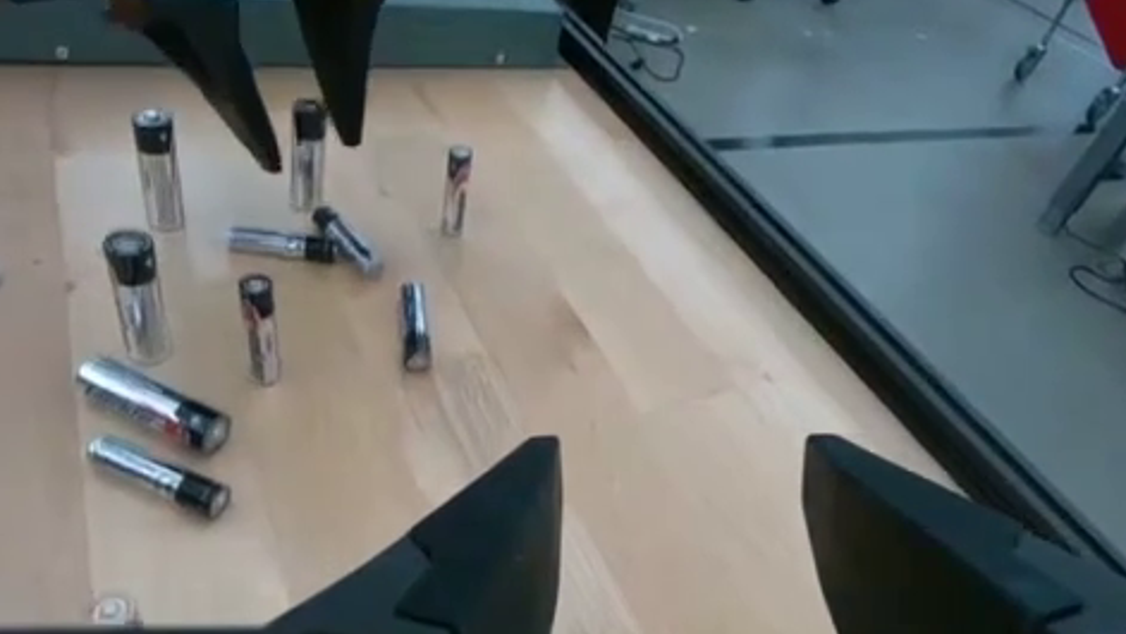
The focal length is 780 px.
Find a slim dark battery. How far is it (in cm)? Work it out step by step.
Location: (120, 391)
Endpoints: (80, 371), (222, 440)
Span in pixels = √((222 - 80)² + (440 - 371)²) = 158 px
Physical span ≈ 5.2 cm
Depth = focal length · physical span / span in pixels = 780 · 5.2 / 158 = 25.7 cm
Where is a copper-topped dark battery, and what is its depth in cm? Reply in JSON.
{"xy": [127, 245], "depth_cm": 24.2}
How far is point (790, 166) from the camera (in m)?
2.367
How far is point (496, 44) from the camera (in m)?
0.489
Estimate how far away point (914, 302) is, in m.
1.971
